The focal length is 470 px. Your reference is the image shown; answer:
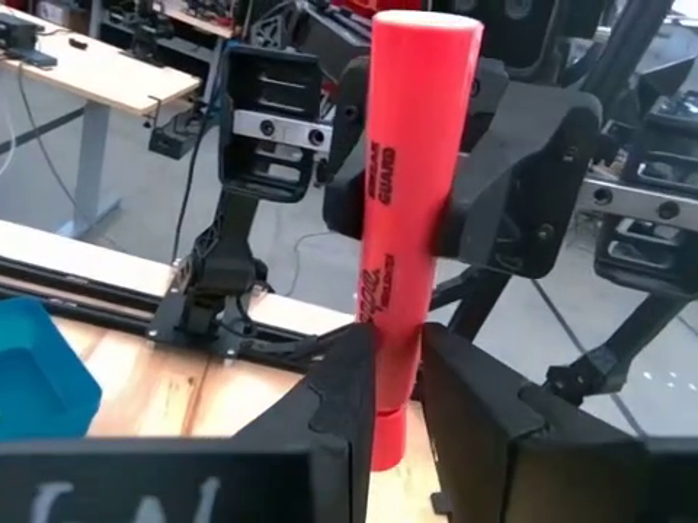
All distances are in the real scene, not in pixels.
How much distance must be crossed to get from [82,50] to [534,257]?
2415mm

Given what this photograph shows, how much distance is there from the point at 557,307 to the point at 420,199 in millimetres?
3789

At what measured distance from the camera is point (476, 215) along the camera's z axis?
9.9 cm

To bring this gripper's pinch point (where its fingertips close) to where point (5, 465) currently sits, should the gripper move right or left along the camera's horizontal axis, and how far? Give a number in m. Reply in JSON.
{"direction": "left", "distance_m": 0.037}

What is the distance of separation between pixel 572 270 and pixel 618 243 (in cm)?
463.0

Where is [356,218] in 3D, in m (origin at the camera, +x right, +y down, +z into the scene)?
(0.002, -0.009, 0.104)

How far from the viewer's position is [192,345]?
660 mm

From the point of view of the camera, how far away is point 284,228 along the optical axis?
10.206ft

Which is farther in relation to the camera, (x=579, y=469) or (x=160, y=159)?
(x=160, y=159)

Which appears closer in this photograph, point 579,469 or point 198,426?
point 579,469

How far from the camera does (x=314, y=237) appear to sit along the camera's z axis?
3.16 m

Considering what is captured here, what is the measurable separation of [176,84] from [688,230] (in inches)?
88.76

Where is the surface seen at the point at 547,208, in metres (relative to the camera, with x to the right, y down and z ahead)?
(0.064, -0.017, 0.150)

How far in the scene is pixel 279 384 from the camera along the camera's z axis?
0.68 metres

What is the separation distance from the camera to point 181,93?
6.781ft

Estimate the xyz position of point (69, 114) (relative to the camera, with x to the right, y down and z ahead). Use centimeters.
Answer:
(-188.5, -99.5, 319.3)

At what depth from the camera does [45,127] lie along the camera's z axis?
298.0 cm

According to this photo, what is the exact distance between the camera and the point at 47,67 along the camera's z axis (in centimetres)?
169.4

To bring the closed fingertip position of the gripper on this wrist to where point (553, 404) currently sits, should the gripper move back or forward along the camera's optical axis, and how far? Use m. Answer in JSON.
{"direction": "back", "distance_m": 0.043}

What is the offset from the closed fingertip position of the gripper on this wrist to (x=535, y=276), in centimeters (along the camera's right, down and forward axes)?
(5.1, -1.5, 4.9)

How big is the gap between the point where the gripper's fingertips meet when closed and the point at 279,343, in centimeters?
63.6

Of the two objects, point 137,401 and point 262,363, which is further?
point 262,363

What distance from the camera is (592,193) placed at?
0.16 metres

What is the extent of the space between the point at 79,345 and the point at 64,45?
1.94 metres

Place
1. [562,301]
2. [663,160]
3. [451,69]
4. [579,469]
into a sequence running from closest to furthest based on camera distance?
[579,469] → [451,69] → [663,160] → [562,301]

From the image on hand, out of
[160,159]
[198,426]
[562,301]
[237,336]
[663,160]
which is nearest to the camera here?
[663,160]

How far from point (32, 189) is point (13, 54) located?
1.02 m
